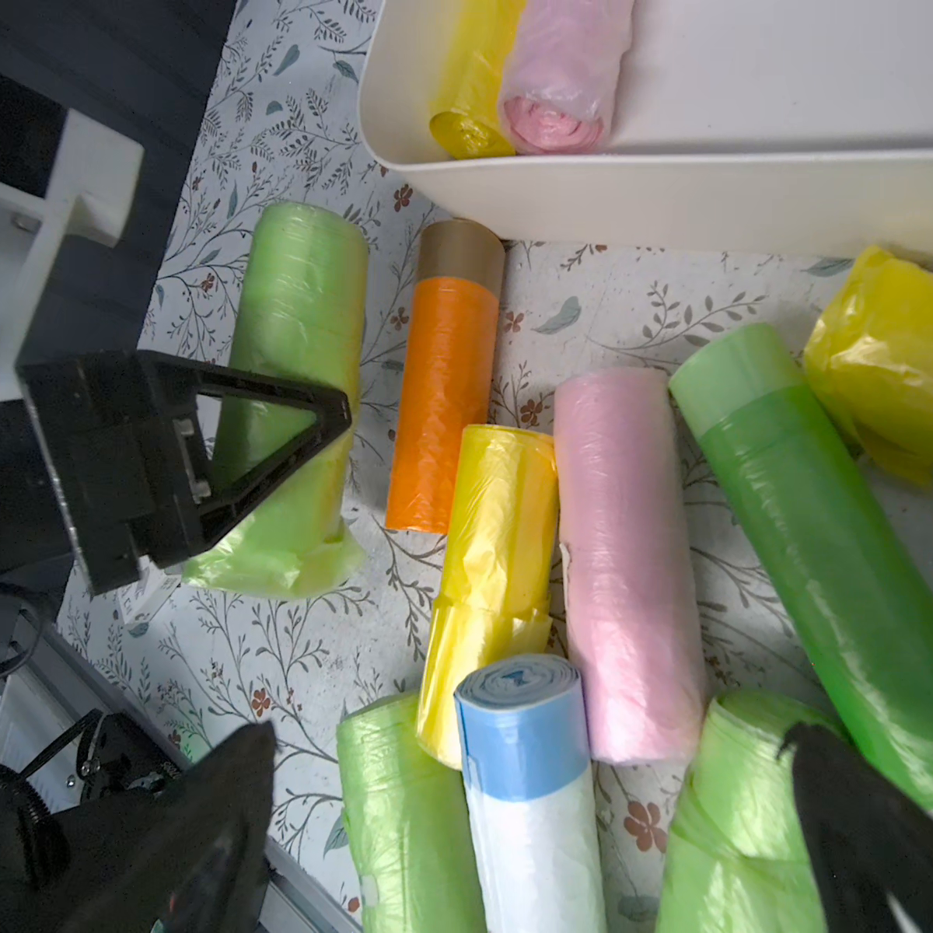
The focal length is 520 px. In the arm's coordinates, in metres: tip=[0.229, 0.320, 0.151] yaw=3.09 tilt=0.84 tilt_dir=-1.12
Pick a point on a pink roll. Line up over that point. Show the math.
Pink roll: at (621, 566)
Spot straight below the gripper: (675, 685)
Error right in the picture ≈ -0.015 m
Error up in the picture ≈ 0.037 m
Picture right, in the arm's axes = (cos(yaw), sin(yaw)) = (cos(3.09), sin(3.09)) = (-0.999, 0.052)
Picture up, in the arm's axes = (-sin(yaw), cos(yaw)) = (-0.052, -0.999)
Move = error right × picture right + error up × picture up = -0.015 × (-0.999, 0.052) + 0.037 × (-0.052, -0.999) = (0.013, -0.038) m
New position = tip + move = (0.229, 0.320) + (0.013, -0.038) = (0.242, 0.282) m
Distance to move = √(0.013² + (-0.038)²) = 0.040 m
Lined up to begin with (within 0.02 m)? 0.040 ≥ 0.02, so no
